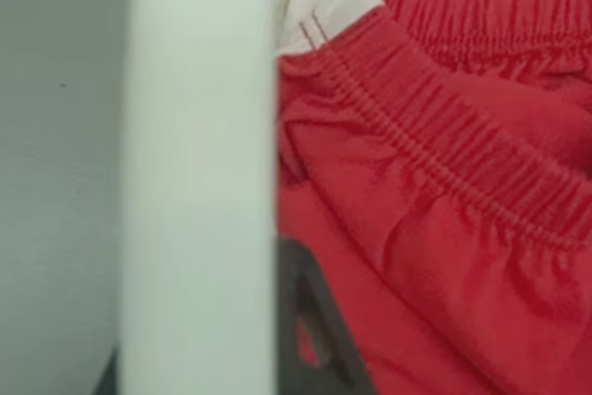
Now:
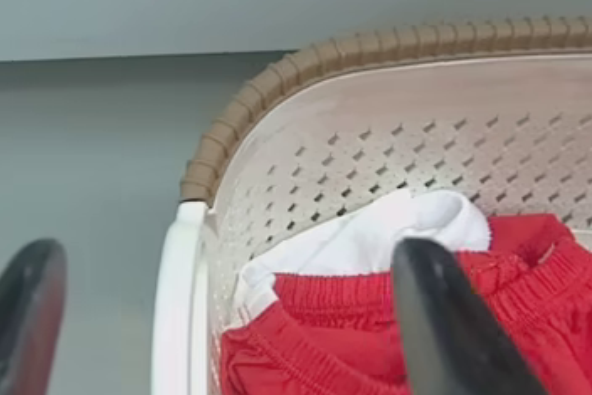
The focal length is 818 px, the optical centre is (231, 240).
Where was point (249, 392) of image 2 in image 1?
[314, 175]
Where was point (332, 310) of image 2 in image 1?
[463, 44]
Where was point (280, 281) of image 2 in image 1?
out of view
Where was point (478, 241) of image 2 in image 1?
out of view
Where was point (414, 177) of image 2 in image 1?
out of view
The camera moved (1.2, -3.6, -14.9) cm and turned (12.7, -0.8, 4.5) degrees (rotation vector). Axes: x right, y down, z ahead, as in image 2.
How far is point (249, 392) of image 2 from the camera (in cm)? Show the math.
Match in image 1: (314, 175)
Lens distortion: small
Corrected for the turn = (314, 175) rotated by (-12.7, 0.8, -4.5) degrees = (328, 350)
Shift in x = 328 - 249 = 79 px
Pixels from centre = 328 - 231 = 97 px
Depth = (focal length · move right - pixels from centre · move ahead) / shift = (818 · 1.2 - 97 · (-14.9)) / 79 = (981.6 - (-1445.3)) / 79 = 2426.9 / 79 = 30.7 cm
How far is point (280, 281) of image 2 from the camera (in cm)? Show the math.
Match in image 1: out of view, so can't triangulate
Depth ≈ 33.4 cm
